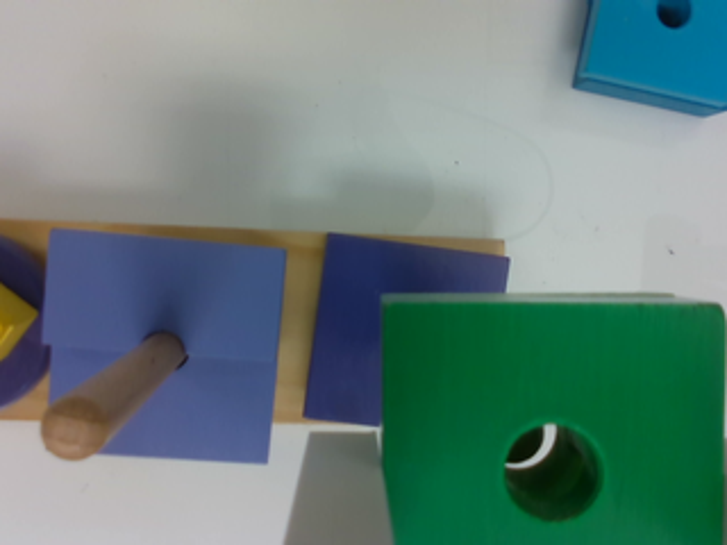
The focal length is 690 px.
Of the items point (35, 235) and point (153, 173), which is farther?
point (153, 173)

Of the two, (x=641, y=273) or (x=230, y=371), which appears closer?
(x=230, y=371)

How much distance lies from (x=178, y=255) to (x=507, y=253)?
0.540 feet

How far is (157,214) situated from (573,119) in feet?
0.66

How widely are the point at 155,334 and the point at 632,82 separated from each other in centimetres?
23.1

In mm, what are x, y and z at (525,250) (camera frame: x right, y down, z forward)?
(77, -10, 335)

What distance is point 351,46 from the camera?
324 millimetres

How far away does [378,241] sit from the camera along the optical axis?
0.29m

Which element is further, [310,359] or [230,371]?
[310,359]

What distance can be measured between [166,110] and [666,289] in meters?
0.25

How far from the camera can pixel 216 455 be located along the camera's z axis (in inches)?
9.78

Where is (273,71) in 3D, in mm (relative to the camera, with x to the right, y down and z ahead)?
(-42, -92, 321)

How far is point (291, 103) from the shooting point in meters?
0.32

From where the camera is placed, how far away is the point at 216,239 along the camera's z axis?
306 mm

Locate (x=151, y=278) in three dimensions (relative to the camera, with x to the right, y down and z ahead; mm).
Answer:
(-71, 2, 234)

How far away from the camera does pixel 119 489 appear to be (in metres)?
0.32

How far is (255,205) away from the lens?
0.32 meters

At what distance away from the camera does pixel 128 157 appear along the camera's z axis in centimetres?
31.8

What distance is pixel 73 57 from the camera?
1.029ft

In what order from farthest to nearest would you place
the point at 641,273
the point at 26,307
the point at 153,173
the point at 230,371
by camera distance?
the point at 641,273, the point at 153,173, the point at 26,307, the point at 230,371

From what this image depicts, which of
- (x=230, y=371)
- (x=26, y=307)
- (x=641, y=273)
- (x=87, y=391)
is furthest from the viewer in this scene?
(x=641, y=273)

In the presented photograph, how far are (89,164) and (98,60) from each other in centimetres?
4.7

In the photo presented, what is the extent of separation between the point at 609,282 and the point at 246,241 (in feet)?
0.57
